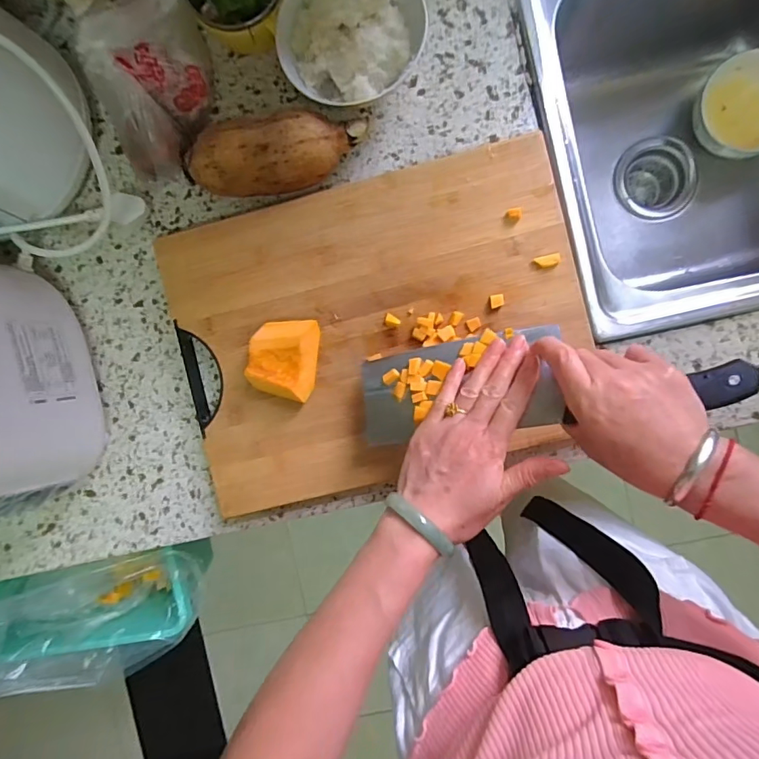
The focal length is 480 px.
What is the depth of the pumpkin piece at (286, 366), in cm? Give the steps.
Edges: (298, 319), (299, 403)
Real size ≈ 8.1 cm
Size in the image = sqrt((299 - 298)^2 + (403 - 319)^2) = 84 px
Depth = focal length * real size / size in the image = 480 * 8.1 / 84 = 46.3 cm
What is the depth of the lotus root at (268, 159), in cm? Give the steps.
Edges: (186, 166), (349, 142)
Real size ≈ 16.2 cm
Size in the image = sqrt((349 - 186)^2 + (166 - 142)^2) = 165 px
Depth = focal length * real size / size in the image = 480 * 16.2 / 165 = 47.1 cm
